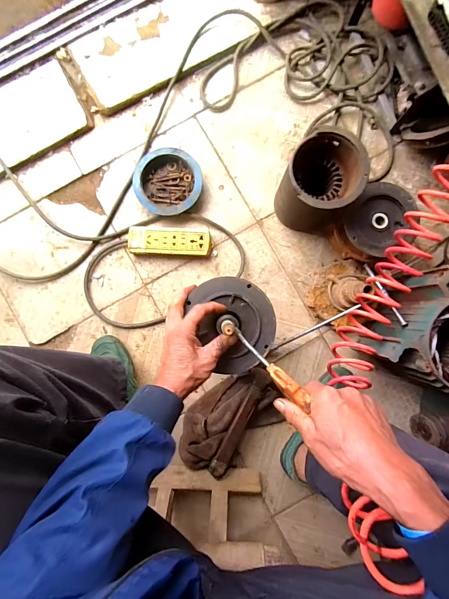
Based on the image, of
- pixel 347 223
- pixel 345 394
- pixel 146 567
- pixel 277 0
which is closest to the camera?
pixel 146 567

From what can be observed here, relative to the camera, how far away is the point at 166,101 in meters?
0.756

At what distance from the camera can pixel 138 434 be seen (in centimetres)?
33.4

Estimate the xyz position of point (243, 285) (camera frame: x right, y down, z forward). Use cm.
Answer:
(3.0, -2.2, 48.0)

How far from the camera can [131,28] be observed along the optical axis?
758 millimetres

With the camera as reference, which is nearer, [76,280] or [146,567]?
[146,567]

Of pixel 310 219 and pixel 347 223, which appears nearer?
pixel 347 223

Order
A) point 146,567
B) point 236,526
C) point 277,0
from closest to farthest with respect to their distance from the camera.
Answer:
1. point 146,567
2. point 236,526
3. point 277,0

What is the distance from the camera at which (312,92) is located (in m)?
0.751

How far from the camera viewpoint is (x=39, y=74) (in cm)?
75.0

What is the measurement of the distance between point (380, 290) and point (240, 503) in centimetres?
56.6

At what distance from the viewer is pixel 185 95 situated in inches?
29.86

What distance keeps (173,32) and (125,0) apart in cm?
14.2

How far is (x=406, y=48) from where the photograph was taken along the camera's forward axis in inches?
24.78

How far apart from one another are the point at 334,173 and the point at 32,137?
70.9cm

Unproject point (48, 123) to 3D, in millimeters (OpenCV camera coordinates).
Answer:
(-428, -426, 742)

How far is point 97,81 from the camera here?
0.748 metres

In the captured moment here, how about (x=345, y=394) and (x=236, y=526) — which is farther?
(x=236, y=526)

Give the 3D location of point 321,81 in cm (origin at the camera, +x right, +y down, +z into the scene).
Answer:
(23.7, -53.3, 74.8)

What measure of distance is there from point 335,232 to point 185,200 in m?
0.350

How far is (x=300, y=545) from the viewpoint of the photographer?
0.714m

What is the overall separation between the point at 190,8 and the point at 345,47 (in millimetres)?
394

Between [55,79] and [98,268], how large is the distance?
47.9 cm
